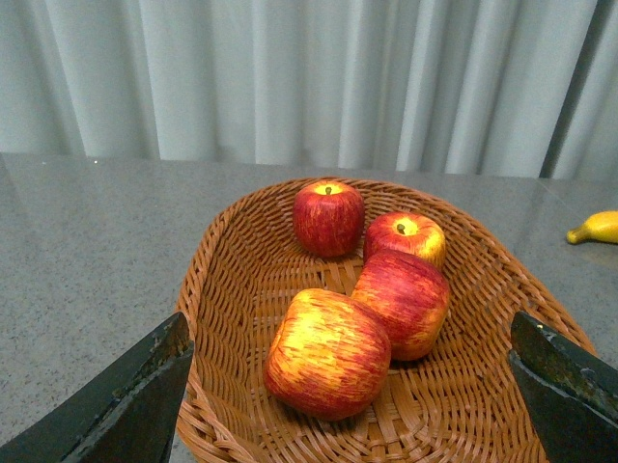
* **the wicker basket at pixel (449, 405) depth from viewpoint:** 0.238 m
* **the wicker basket at pixel (449, 405) L/R:** right
